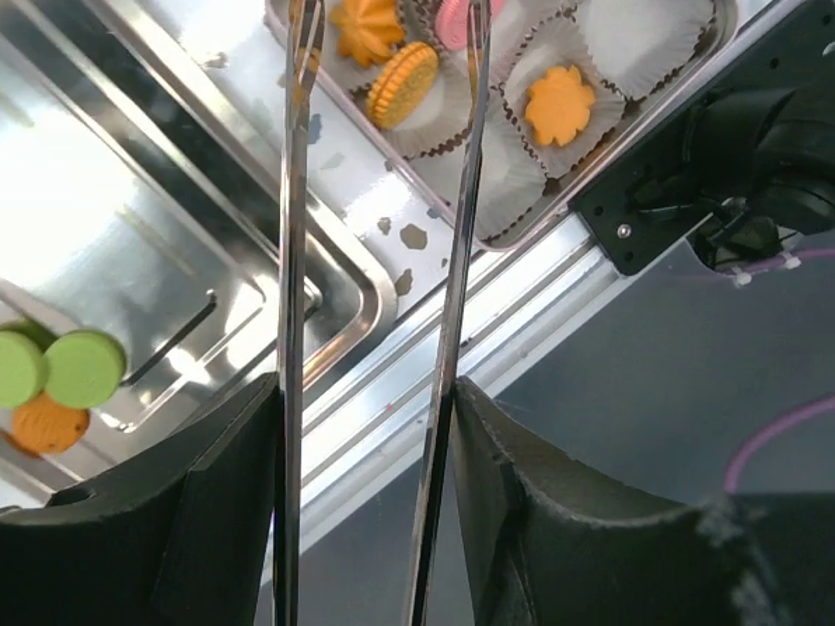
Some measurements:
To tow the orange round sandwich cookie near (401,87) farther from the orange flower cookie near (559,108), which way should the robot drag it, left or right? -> left
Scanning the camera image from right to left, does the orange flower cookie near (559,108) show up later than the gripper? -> no
